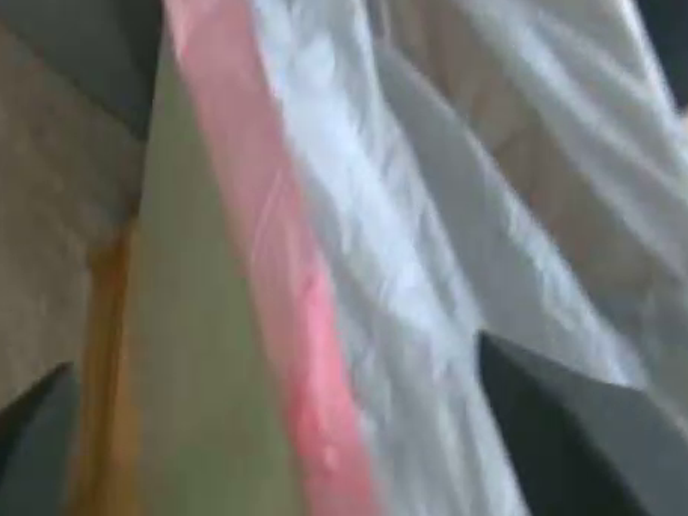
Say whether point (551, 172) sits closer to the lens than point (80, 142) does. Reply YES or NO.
YES

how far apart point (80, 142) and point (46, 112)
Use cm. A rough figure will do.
5

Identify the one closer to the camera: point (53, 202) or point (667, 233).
point (667, 233)

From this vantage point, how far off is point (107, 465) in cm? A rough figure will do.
63

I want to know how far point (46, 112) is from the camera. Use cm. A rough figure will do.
77

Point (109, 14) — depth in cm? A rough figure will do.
77

